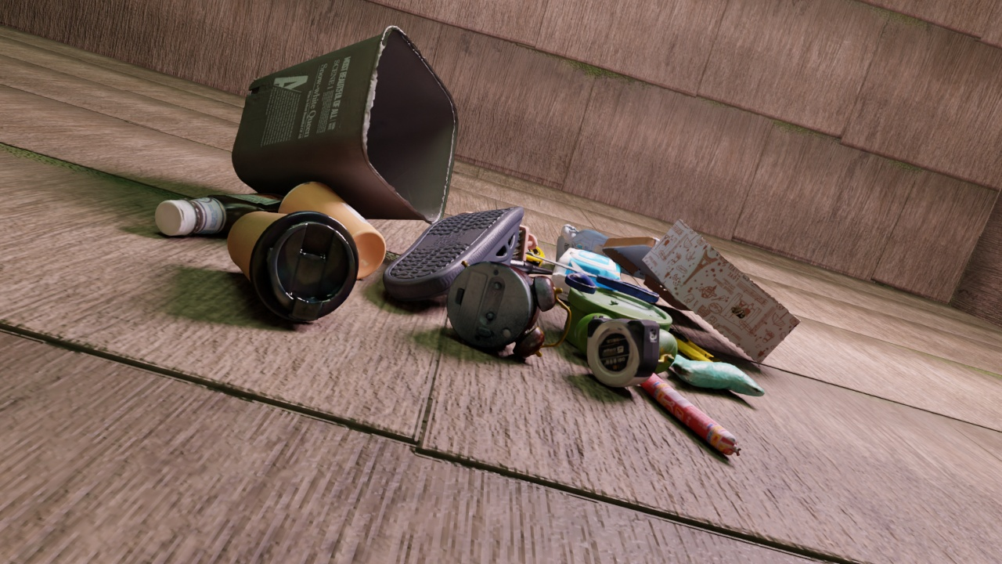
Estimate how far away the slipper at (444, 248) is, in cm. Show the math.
Opposite edges: (384, 288), (523, 214)
Physical size across the view ≈ 18.3 cm
Size in the image = √((523 - 384)² + (288 - 214)²) = 157 px
Focal length ≈ 720 px
Distance = focal length × physical size / size in the image = 720 × 18.3 / 157 = 83.9 cm
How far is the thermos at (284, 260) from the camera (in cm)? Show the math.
Opposite edges: (228, 252), (358, 252)
Physical size across the view ≈ 11.4 cm
Size in the image = 358 - 228 = 130 px
Distance = focal length × physical size / size in the image = 720 × 11.4 / 130 = 63.1 cm
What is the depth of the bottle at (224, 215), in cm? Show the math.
Opposite edges: (154, 217), (278, 210)
Physical size across the view ≈ 13.9 cm
Size in the image = √((278 - 154)² + (217 - 210)²) = 124 px
Distance = focal length × physical size / size in the image = 720 × 13.9 / 124 = 80.7 cm
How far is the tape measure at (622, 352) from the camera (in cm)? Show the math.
Opposite edges: (585, 353), (659, 353)
Physical size across the view ≈ 7.0 cm
Size in the image = 659 - 585 = 74 px
Distance = focal length × physical size / size in the image = 720 × 7.0 / 74 = 68.1 cm
